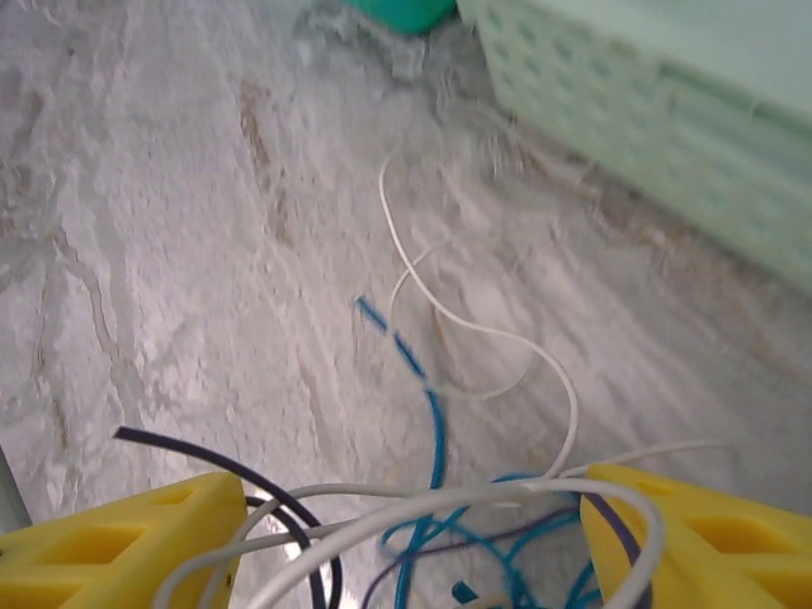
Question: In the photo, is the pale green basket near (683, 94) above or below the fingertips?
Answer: Above.

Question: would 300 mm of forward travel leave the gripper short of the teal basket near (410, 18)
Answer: No.

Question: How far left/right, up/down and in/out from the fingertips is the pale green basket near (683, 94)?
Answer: Right 66 mm, up 67 mm, forward 61 mm.

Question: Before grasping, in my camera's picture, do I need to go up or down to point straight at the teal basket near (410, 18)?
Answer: Up.

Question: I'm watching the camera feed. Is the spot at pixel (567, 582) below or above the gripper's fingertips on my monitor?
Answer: Below.

